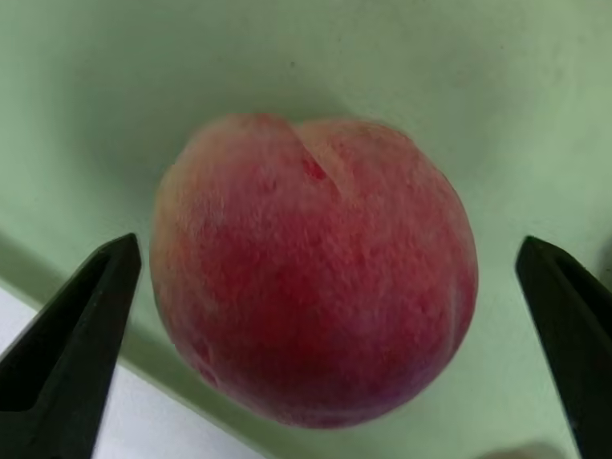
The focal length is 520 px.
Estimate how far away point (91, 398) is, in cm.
9.0
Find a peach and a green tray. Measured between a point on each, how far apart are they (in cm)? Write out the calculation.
Peach: pixel (314, 260), depth ≈ 8.1 cm
Green tray: pixel (1, 106), depth ≈ 13.9 cm
Gap in the image plane ≈ 9.1 cm
Depth gap = 13.9 - 8.1 = 5.8 cm
Total distance = sqrt(gap in the image plane^2 + depth gap^2) = sqrt(9.1^2 + 5.8^2) = 10.8 cm
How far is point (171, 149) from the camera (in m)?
0.145
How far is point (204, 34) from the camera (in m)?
0.134
